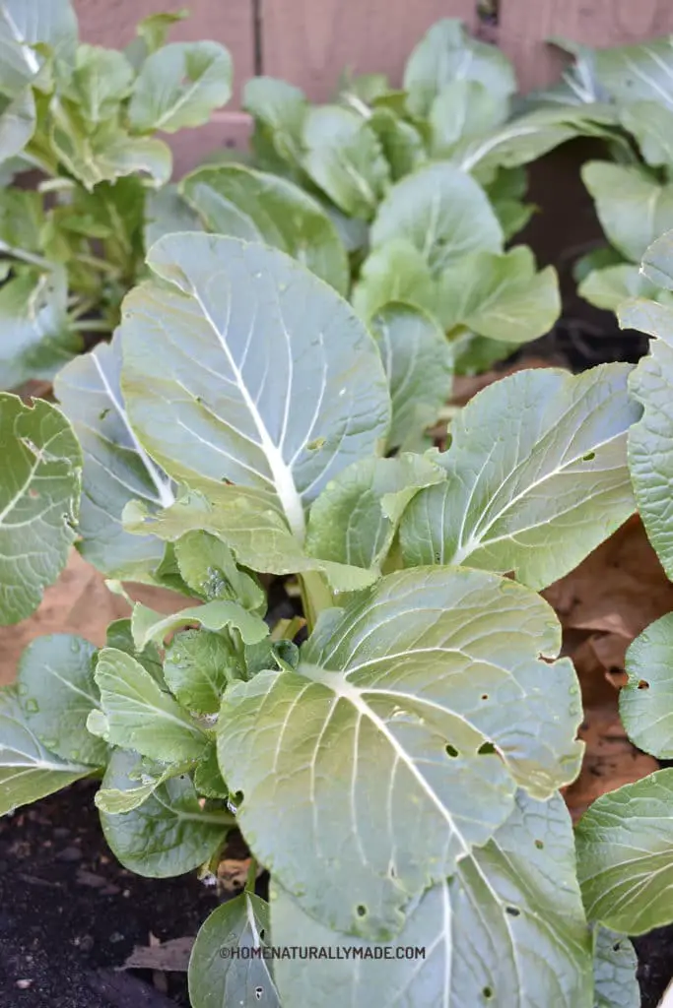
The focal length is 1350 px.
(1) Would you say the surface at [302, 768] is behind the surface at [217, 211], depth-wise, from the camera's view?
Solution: no
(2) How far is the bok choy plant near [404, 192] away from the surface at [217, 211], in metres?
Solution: 0.132 meters
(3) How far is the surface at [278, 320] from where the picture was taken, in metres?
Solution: 0.801 meters
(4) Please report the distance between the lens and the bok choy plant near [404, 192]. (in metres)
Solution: 0.947 meters
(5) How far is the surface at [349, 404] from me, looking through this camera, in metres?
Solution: 0.795 meters
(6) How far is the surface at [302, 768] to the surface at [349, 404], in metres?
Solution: 0.241 meters
